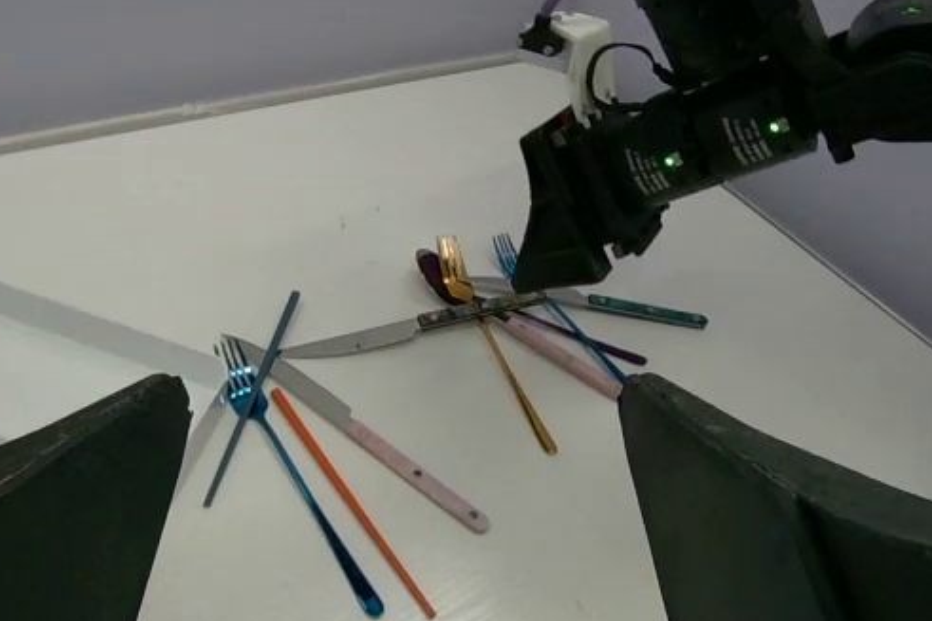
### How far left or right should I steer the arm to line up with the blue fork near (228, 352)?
left by 0.139 m

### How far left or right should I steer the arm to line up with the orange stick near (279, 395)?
left by 0.099 m

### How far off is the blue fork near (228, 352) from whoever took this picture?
~0.537 m

